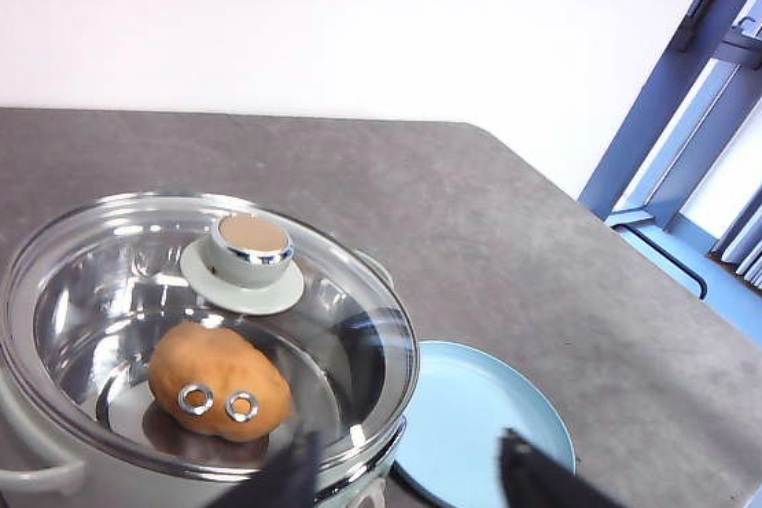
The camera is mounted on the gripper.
Operator: What's the real length of the potato at (x=220, y=383), longest dimension?
Robot: 0.092 meters
Operator: is the potato at (x=220, y=383) thinner than 0.029 meters across
Robot: no
Operator: please estimate depth for the potato at (x=220, y=383)
Robot: 0.380 meters
